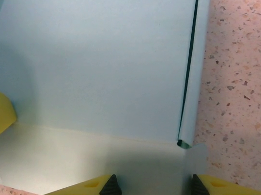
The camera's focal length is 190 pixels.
How much space is there between your fingertips and the box located at column 92, row 60? Round it. Reply in plain English.
Answer: The fingertips are 7 cm from the box located at column 92, row 60.
